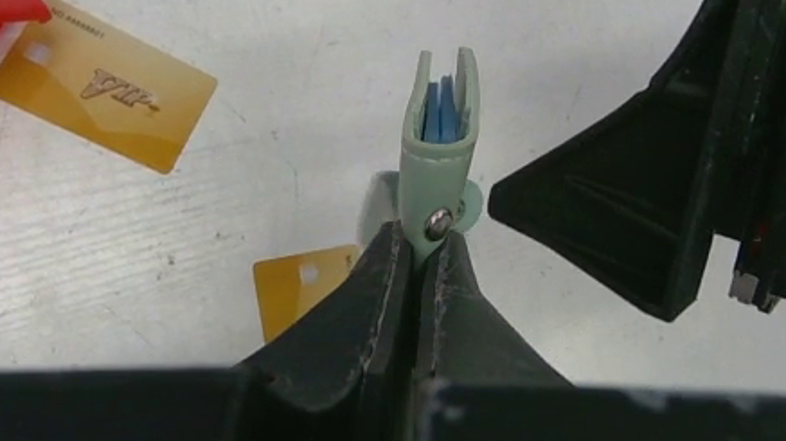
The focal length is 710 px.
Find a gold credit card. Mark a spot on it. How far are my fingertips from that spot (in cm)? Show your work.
Where the fingertips would meet: pixel (422, 244), depth ≈ 14.9 cm
Gold credit card: pixel (76, 72), depth ≈ 32.2 cm
Forward = object depth - fingertip depth = 32.2 - 14.9 = 17.3 cm
Right of the fingertips ≈ -16.5 cm
Down from the fingertips ≈ -5.8 cm
Distance = sqrt(forward^2 + right^2 + down^2) = sqrt(17.3^2 + (-16.5)^2 + (-5.8)^2) = 24.6 cm
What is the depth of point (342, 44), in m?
0.377
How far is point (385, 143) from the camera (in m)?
0.376
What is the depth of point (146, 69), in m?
0.335
